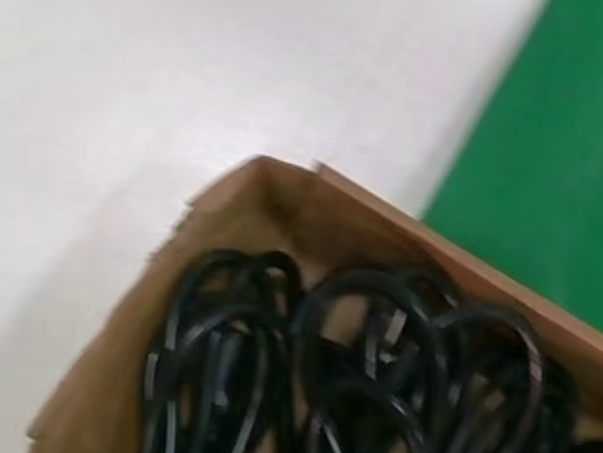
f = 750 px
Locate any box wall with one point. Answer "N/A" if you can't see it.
[78, 423]
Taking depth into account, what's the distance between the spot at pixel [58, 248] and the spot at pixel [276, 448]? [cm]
11.4 cm.
